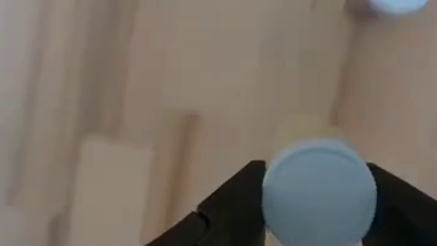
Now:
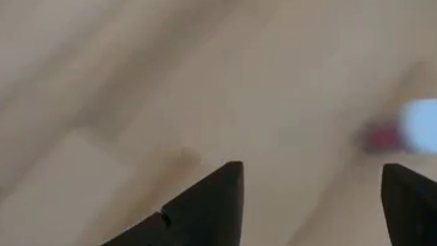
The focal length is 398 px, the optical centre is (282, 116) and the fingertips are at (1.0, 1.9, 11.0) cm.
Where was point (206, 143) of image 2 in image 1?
[202, 97]
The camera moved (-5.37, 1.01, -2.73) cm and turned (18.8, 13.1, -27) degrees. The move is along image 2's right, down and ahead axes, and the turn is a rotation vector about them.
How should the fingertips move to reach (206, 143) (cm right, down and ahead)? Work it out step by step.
Match in image 1: (202, 97)
Lens distortion: small
With the camera's turn undone = (202, 97) rotated by (-18.8, -13.1, 27) degrees = (88, 168)
Parallax in x = 88 − 206 = -118 px
Pixels from centre = 88 − 282 = -194 px
Depth = (focal length × move right − pixels from centre × move ahead) / parallax = (398 × (-5.37) − (-194) × (-2.73)) / (-118) = (-2137.26 − 529.62) / (-118) = -2666.88 / (-118) = 22.6 cm
Right of the camera = (x − centre x) × depth / focal length = (206 − 282) × 22.6 / 398 = -4.3 cm
Down from the camera = (y − centre y) × depth / focal length = (143 − 116) × 22.6 / 398 = 1.5 cm
From the fingertips = (right, down, depth) − fingertips = (-4.3, 1.5, 22.6) − (1.0, 1.9, 11.0) = (-5.3, -0.4, 11.6) cm
Is that point where the fingertips would close? no
